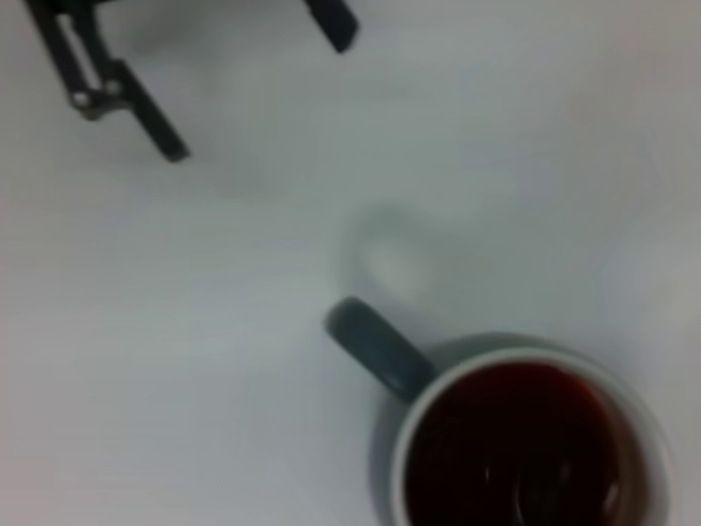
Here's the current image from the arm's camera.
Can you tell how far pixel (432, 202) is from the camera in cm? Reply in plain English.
33.8 centimeters from the camera.
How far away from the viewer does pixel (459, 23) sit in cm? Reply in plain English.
Pixel (459, 23) sits about 34.7 centimeters away.
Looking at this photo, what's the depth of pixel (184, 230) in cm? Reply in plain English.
I'd say 33.7 centimeters.
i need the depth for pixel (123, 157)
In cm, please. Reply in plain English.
34.2 centimeters, roughly.
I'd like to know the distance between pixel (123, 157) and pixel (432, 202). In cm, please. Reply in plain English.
Around 12.3 centimeters.
